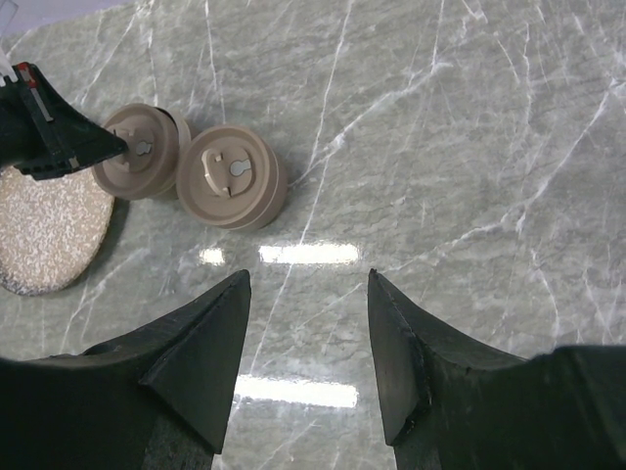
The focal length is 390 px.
> Which one is less deep in the scene, the speckled plate near [55, 220] or the round tan lid near [231, 178]?
the round tan lid
> How wide is the round tan lid near [231, 178] from the gripper's point of view? Don't use digits.
one hundred twenty-six millimetres
> In the actual world, the speckled plate near [55, 220] is how far from the round tan lid near [231, 178]? Don't use digits.
three hundred thirty-three millimetres
